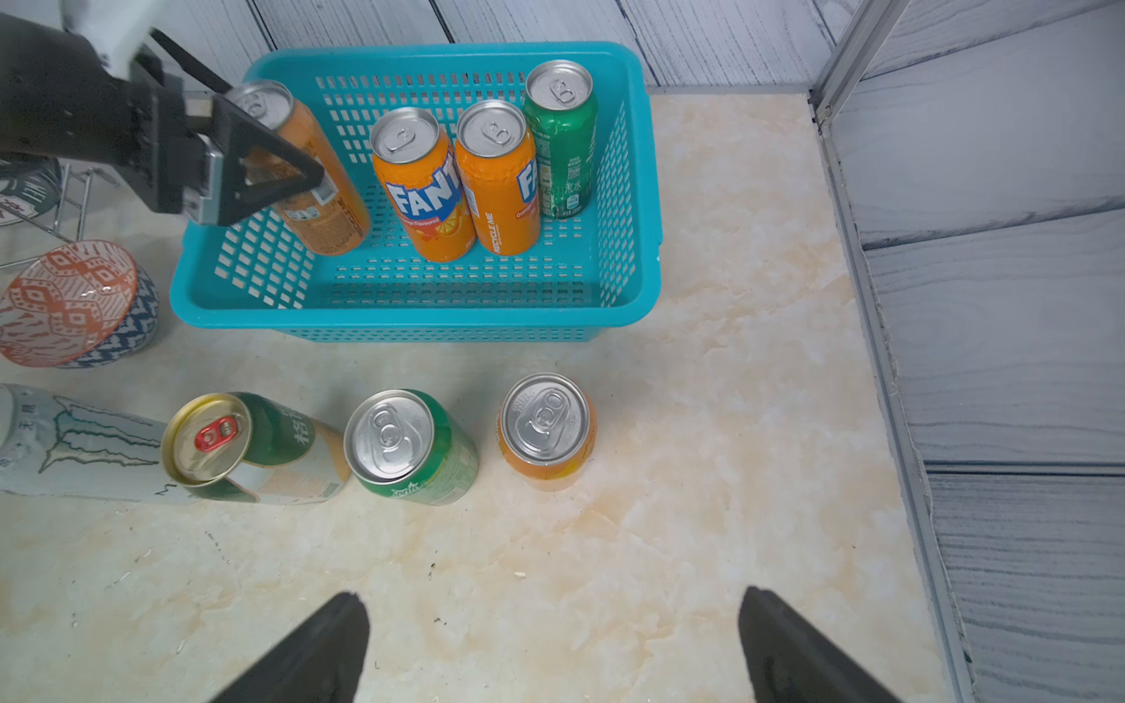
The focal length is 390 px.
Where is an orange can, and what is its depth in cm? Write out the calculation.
Pixel: (494, 137)
Opposite edges: (464, 181), (537, 174)
Span in pixels = √((537 - 464)² + (181 - 174)²) = 73 px
Actual span ≈ 5.9 cm
Distance = focal length · actual span / span in pixels = 390 · 5.9 / 73 = 31.5 cm
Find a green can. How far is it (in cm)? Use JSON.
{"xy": [560, 101], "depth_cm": 31.1}
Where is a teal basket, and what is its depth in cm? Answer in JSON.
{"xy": [583, 282], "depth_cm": 38.8}
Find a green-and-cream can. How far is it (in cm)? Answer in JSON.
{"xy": [244, 450], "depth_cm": 23.4}
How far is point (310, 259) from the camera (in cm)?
38.3
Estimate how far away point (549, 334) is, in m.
0.338
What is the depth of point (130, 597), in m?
0.313
